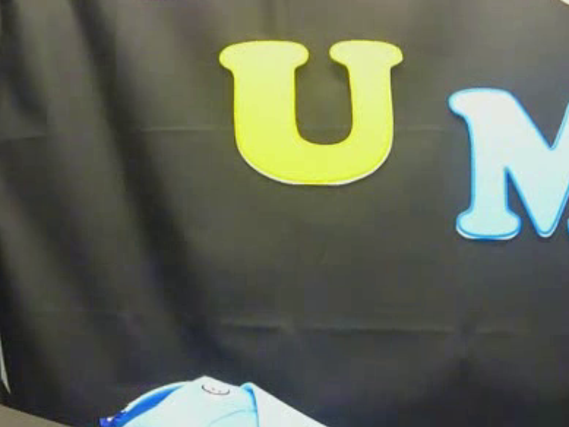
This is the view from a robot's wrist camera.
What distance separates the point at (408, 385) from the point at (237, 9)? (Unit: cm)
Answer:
88.5 cm
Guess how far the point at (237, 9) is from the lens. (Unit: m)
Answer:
0.890 m
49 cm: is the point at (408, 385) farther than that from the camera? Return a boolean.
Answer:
true
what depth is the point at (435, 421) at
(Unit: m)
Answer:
0.790 m
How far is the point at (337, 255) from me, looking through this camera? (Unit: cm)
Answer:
84.5 cm
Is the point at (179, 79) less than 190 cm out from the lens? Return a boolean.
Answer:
true
